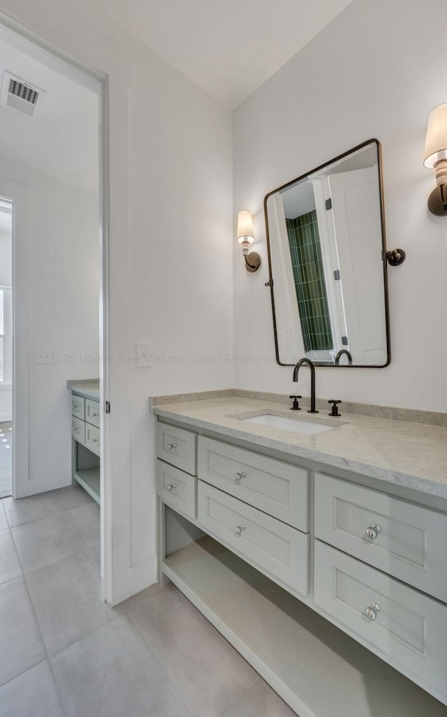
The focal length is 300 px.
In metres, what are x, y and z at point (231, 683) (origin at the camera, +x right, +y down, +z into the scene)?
(0.03, 1.17, 1.08)

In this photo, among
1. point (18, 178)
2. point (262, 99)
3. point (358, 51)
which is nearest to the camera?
point (358, 51)

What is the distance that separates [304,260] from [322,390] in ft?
2.30

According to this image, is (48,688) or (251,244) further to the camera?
(251,244)

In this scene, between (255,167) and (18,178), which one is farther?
(18,178)

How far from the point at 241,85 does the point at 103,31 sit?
0.82 metres

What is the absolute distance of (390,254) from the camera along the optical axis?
1285 mm

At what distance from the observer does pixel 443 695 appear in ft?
2.21

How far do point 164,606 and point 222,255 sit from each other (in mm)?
1964

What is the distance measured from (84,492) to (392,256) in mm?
2898

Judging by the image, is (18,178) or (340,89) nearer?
(340,89)

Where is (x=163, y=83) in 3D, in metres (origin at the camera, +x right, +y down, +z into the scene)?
(-0.33, -1.52, 1.66)

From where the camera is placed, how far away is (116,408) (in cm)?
146

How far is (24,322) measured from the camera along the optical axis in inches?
100

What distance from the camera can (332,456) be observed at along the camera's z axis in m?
0.82

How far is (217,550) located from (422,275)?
5.65 ft

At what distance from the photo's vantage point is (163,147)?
1.65 m

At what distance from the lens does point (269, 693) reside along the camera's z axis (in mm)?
1052

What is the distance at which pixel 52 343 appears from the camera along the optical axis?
2.72 meters

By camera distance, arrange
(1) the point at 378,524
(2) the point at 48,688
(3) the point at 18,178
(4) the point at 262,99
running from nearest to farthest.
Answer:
1. (1) the point at 378,524
2. (2) the point at 48,688
3. (4) the point at 262,99
4. (3) the point at 18,178

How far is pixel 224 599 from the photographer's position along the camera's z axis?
1.36 meters

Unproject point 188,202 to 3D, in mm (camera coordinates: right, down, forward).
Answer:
(-206, -931, 1787)

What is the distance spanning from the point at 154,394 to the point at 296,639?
1203mm
